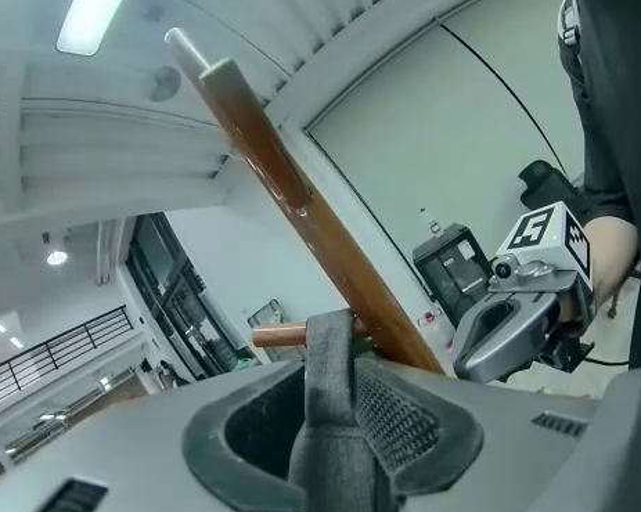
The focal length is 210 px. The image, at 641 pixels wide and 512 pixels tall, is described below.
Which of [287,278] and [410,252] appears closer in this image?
[410,252]

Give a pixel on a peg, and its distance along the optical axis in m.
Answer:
[288,335], 0.148 m

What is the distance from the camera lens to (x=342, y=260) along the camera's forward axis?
0.14m

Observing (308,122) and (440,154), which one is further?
(308,122)

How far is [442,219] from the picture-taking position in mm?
1715

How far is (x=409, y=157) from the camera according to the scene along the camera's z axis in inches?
67.04

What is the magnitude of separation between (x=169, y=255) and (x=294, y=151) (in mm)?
3167

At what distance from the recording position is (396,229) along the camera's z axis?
6.231ft

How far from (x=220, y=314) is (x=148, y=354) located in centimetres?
354.9

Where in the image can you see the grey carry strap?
[335,462]

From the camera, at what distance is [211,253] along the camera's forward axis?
2.64 meters

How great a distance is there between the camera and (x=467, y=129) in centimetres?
143.3

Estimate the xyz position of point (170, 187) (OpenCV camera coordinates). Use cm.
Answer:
(-141.7, -65.3, 170.2)

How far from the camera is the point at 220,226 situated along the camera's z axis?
2460 mm

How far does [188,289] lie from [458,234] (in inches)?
160.58

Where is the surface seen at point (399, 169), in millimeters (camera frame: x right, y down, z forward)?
(718, -799, 1763)

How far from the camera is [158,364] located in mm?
4183

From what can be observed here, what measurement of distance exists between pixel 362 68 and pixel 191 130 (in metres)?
1.66

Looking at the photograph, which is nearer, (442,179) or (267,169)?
(267,169)
